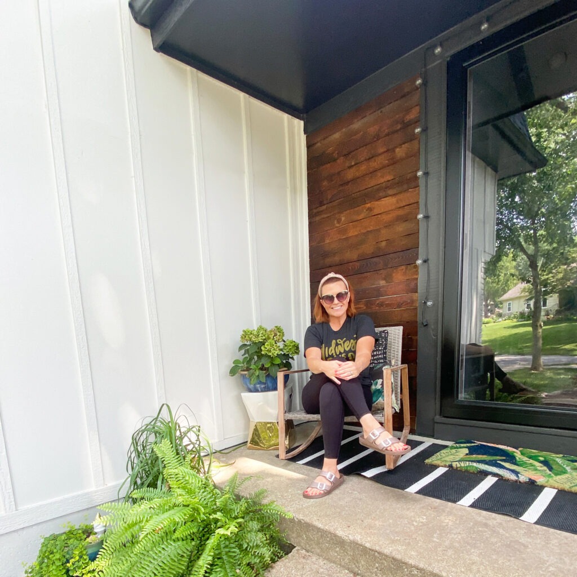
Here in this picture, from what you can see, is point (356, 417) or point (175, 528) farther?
point (356, 417)

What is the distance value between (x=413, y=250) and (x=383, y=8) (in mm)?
1366

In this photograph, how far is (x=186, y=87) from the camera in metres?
2.11

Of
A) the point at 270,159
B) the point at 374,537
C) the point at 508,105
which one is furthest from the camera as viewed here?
the point at 270,159

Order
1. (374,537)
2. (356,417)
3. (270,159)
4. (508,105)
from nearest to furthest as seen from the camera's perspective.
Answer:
(374,537) < (356,417) < (508,105) < (270,159)

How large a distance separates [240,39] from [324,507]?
2.55 m

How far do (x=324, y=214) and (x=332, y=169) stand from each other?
0.36 metres

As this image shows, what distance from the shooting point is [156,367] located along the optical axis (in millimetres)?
1905

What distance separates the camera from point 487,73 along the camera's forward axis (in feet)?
6.16

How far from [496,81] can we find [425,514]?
2.27m

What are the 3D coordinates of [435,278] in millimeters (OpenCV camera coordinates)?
(909, -61, 1991)

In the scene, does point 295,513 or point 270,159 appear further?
point 270,159

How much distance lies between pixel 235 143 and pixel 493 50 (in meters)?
1.64

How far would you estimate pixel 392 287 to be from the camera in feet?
7.30

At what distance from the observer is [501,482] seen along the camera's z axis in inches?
57.7

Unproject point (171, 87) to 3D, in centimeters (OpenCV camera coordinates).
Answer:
(-74, -127, 204)

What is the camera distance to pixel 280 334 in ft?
7.32

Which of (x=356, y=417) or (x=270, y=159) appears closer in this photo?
(x=356, y=417)

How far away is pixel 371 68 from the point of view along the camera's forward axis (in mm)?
2225

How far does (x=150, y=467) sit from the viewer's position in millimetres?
1638

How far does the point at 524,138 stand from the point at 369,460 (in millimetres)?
1998

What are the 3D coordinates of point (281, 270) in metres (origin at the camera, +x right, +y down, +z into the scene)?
(-0.06, -0.15, 2.64)

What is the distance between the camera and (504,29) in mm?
1725
